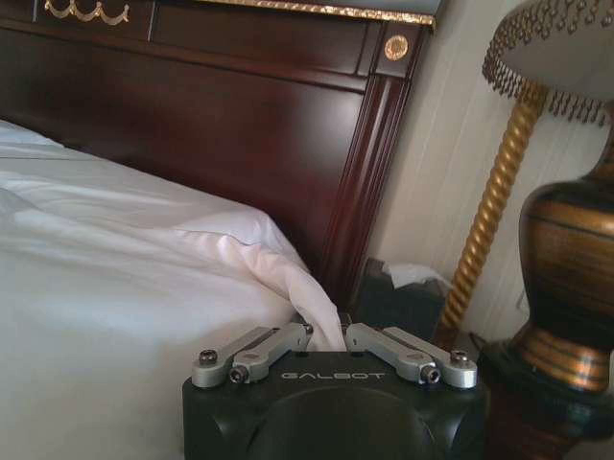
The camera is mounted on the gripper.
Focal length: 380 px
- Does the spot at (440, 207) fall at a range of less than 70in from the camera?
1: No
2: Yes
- 2: Yes
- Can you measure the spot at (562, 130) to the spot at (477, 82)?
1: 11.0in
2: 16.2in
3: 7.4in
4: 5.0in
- 3: 7.4in
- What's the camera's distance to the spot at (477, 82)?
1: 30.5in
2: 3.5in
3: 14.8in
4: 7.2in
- 1: 30.5in
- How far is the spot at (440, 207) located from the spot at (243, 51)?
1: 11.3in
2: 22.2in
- 2: 22.2in
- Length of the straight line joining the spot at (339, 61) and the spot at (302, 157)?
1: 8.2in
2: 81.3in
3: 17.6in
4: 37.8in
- 1: 8.2in
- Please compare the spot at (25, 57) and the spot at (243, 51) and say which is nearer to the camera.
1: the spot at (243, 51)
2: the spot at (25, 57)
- 1: the spot at (243, 51)
